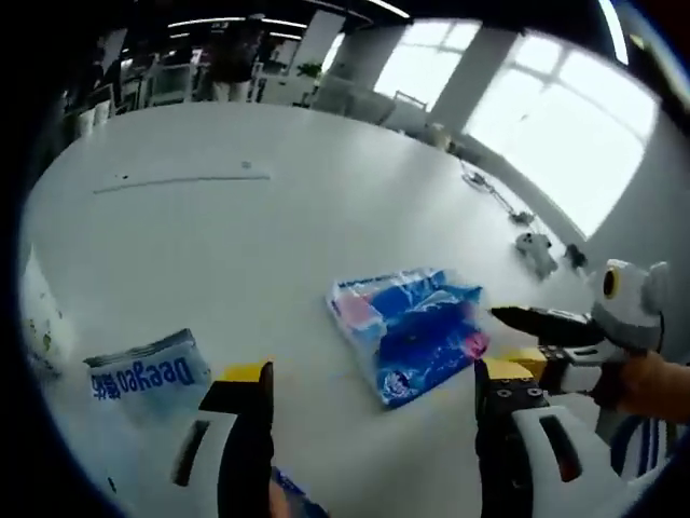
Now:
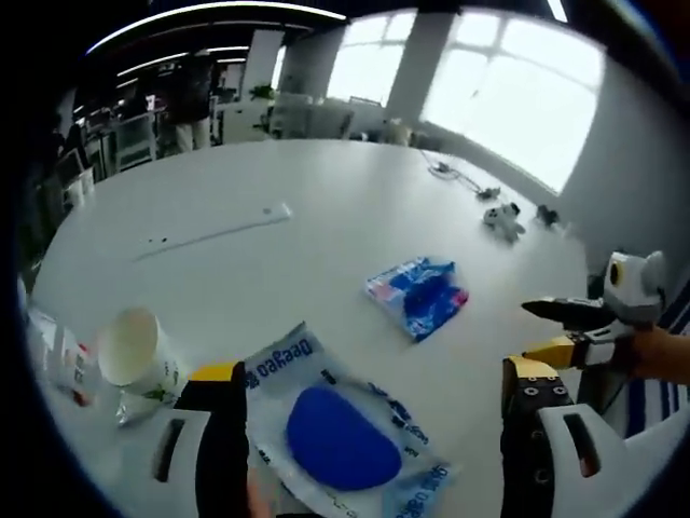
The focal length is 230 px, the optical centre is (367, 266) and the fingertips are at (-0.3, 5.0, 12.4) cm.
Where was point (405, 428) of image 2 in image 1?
out of view
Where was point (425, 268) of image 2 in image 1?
[436, 287]
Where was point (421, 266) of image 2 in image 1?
[430, 281]
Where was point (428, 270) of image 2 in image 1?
[441, 291]
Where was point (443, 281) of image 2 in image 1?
[458, 313]
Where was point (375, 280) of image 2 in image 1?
[351, 287]
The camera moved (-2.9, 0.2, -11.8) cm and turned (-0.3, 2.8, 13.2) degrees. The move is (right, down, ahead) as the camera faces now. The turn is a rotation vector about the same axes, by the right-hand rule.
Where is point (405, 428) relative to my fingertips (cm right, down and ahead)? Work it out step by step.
Same point in image 1: out of view, so can't triangulate
Depth by eye ≈ 17.0 cm
Right of the camera ≈ 3.6 cm
Down from the camera ≈ 14.9 cm
Offset = (right, down, depth) − fingertips = (3.6, 14.9, 17.0) − (-0.3, 5.0, 12.4) = (3.9, 9.9, 4.6) cm
Between the fingers? no
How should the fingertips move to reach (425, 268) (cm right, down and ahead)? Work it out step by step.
Same point in image 1: (436, 287)
Lens distortion: small
With the camera's turn undone = (436, 287) rotated by (0.3, -2.8, -13.2) degrees = (427, 271)
Disparity in y = 271 − 268 = 3 px, too small to triangulate
Depth by eye ≈ 34.0 cm
Right of the camera ≈ 8.8 cm
Down from the camera ≈ 0.2 cm
Offset = (right, down, depth) − fingertips = (8.8, 0.2, 34.0) − (-0.3, 5.0, 12.4) = (9.1, -4.8, 21.6) cm
Between the fingers? no
